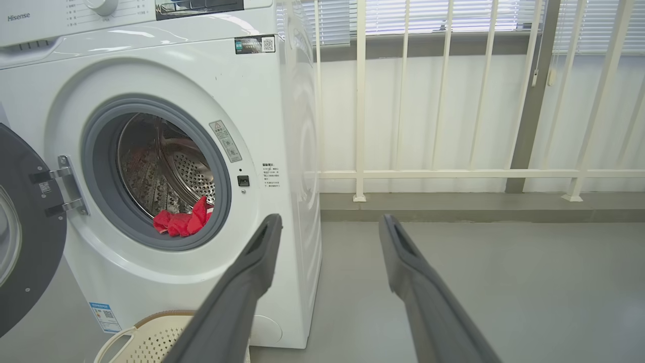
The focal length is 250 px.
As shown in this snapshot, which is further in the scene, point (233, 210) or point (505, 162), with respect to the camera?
point (505, 162)

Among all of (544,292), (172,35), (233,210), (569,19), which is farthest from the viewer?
(569,19)

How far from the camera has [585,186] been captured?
119.3 centimetres

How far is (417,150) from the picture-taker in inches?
49.44

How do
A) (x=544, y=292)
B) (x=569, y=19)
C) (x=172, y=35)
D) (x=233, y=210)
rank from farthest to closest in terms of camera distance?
(x=569, y=19)
(x=544, y=292)
(x=233, y=210)
(x=172, y=35)

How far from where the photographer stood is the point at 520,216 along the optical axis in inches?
44.10

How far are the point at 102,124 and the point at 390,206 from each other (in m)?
1.110

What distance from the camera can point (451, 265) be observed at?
2.901ft

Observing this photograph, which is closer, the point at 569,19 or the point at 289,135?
the point at 289,135

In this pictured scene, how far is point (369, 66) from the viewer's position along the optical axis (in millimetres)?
1151

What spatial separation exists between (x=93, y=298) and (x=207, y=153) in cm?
52.3

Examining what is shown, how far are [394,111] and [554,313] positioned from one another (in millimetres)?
945

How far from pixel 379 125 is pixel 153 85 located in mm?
1001

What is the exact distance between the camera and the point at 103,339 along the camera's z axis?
2.143 ft

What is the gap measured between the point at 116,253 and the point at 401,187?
1.226 metres

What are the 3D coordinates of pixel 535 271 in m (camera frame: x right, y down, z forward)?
(0.741, 0.317, 0.813)

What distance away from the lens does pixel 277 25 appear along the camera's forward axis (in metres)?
0.378

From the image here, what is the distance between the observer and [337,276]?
33.79 inches

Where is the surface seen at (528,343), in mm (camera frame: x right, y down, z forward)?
(513, 404, 573)

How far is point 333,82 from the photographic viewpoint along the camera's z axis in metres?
1.168

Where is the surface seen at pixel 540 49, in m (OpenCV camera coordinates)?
(0.978, -0.576, 1.040)

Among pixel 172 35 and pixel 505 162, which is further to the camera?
pixel 505 162

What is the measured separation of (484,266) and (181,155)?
1.122 metres
